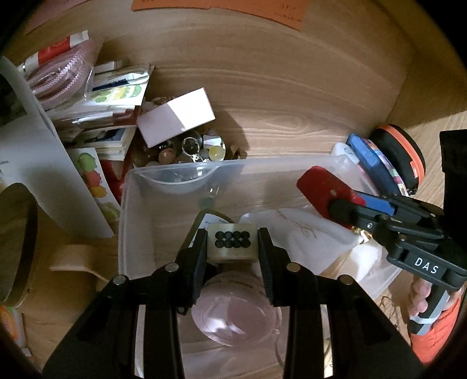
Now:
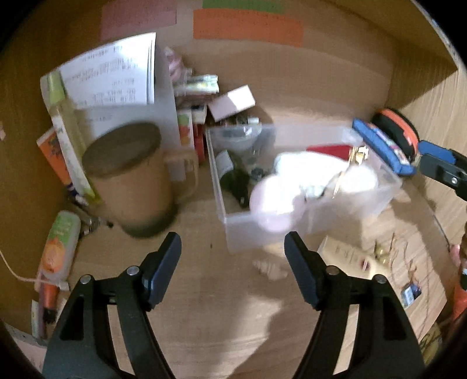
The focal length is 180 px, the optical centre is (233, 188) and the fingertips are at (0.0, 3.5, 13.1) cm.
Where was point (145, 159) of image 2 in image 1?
[20, 289]
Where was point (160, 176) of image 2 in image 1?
[54, 290]
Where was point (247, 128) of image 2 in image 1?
[196, 165]
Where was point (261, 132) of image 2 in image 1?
[219, 168]
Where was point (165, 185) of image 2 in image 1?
[66, 292]
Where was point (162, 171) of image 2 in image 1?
[54, 281]
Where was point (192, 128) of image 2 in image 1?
[103, 173]
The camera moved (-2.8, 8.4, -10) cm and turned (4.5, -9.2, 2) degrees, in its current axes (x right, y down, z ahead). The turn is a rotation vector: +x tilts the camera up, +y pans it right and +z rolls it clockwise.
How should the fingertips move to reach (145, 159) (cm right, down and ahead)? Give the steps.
Match in image 1: (20, 289)
Lens distortion: too large to triangulate
Depth ≈ 13.9 cm
Right of the camera ≈ -7.6 cm
Down from the camera ≈ -2.5 cm
From the fingertips = (right, down, depth) - fingertips = (-7.6, -2.5, 13.9) - (0.0, 3.5, 13.1) = (-7.6, -6.0, 0.8) cm
Between the fingers? no
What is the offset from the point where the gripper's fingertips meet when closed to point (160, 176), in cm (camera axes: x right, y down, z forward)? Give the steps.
Match in image 1: (54, 290)
Lens distortion: too large to triangulate
Depth ≈ 16.7 cm
Right of the camera ≈ -7.2 cm
Down from the camera ≈ -1.2 cm
From the fingertips = (right, down, depth) - fingertips = (-7.2, -1.2, 16.7) - (0.0, 3.5, 13.1) = (-7.2, -4.7, 3.6) cm
Between the fingers? no
